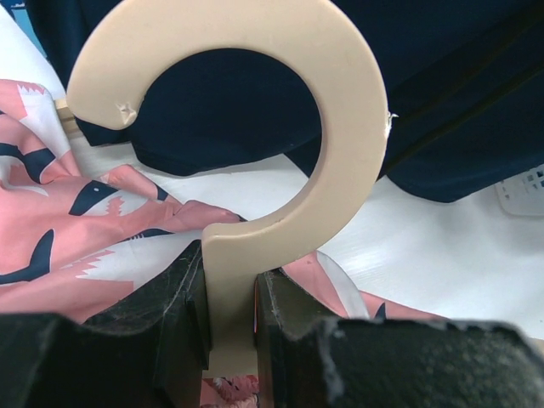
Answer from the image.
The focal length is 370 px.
Prompt: Compute the depth of point 257,235 in camera coordinates. Roughly is fine. Answer in a sentence.
Response: It's 10 centimeters away.

Prompt: Depth reading at point 317,99? Roughly is fine. Tell me briefly.
Response: About 9 centimeters.

Prompt: I'm trying to tell which is farther from the camera, point 293,35 or point 477,22. Tell me briefly.
Response: point 477,22

Prompt: What's the camera depth reading for point 511,206? Roughly is fine. Answer in a sentence.
Response: The camera is 46 centimeters from point 511,206.

Prompt: Estimate depth: point 518,153. Roughly is fine. Tell me briefly.
Response: About 31 centimeters.

Prompt: How far off is point 217,70 from whoever took this picture? Roughly is fine. Tell me briefly.
Response: Maybe 27 centimeters.

Prompt: Between point 217,70 and point 511,206, how far is it? Roughly is fine. Tell me briefly.
Response: Approximately 39 centimeters.

